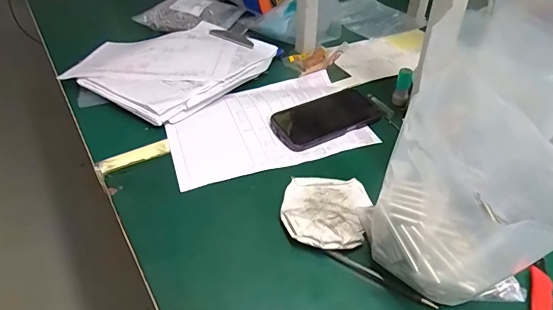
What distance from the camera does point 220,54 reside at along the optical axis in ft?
2.580

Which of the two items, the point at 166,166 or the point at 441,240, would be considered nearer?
the point at 441,240

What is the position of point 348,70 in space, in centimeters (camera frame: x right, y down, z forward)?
(13.8, -16.2, 77.1)

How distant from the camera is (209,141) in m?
0.655

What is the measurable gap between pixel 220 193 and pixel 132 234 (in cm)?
11.2

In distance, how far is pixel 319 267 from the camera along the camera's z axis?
422 millimetres

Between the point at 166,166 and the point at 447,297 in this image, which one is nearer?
the point at 447,297

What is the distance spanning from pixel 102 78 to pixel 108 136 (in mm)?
122

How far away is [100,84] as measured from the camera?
27.10 inches

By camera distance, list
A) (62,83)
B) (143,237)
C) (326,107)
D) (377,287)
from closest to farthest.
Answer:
(377,287) < (143,237) < (326,107) < (62,83)

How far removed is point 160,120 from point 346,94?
29.8 cm

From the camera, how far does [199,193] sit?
1.657 ft

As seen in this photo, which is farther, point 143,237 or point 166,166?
point 166,166

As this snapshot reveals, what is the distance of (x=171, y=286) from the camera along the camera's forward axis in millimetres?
410

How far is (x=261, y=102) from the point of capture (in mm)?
668

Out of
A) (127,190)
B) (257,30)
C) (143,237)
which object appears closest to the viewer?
(143,237)

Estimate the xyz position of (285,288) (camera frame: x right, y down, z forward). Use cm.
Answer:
(0.9, 13.4, 40.1)

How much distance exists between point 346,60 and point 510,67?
386 mm

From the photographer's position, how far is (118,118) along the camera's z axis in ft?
2.147

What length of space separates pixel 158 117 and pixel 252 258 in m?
0.291

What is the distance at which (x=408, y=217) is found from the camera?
0.379 m

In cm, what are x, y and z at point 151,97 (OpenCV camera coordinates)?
(-20.0, -9.2, 64.2)

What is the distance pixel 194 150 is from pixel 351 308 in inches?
14.11
